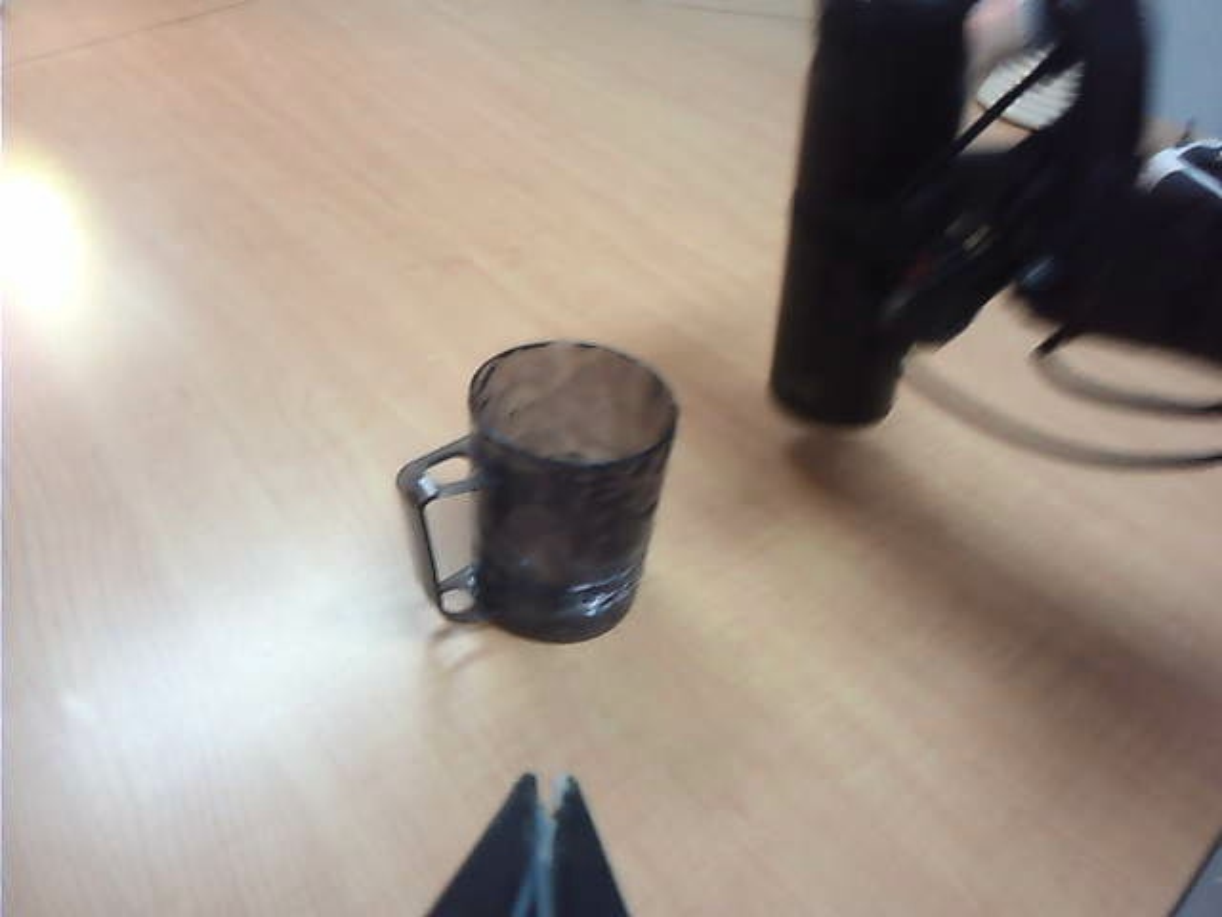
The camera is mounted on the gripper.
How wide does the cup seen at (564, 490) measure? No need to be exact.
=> 9 centimetres
